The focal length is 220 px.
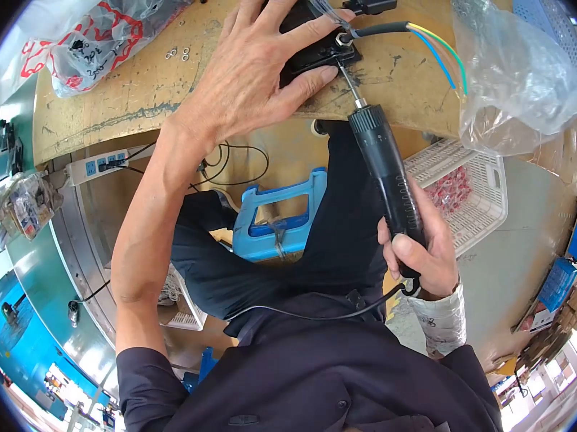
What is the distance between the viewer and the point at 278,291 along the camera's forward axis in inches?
16.85

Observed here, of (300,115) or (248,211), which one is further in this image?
(248,211)

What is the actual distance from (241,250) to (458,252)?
36.64 inches

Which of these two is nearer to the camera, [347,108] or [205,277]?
[347,108]

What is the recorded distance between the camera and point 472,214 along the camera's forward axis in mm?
862

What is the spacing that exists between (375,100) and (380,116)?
0.03m

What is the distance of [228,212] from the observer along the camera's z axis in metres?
0.93

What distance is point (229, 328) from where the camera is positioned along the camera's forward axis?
0.42 m

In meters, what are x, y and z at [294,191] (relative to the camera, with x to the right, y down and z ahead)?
(0.021, -0.090, 0.805)

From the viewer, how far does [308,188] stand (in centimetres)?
79.7

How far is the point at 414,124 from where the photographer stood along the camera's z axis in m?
0.19

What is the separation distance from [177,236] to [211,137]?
0.40m

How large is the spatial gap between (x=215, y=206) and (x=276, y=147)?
374 mm

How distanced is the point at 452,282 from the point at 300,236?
0.38 metres

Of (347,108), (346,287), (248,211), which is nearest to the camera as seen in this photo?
(347,108)

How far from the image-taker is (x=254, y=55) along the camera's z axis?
133mm

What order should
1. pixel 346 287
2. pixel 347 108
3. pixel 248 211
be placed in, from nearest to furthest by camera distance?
pixel 347 108
pixel 346 287
pixel 248 211

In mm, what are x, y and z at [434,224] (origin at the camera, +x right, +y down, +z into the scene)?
(156, 9, 200)

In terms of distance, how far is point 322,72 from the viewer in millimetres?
165

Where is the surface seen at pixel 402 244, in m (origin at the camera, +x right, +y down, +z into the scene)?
(0.106, 0.027, 0.186)

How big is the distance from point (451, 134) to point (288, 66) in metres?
0.20

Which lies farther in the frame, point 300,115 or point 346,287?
point 346,287

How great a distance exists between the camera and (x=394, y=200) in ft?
0.65
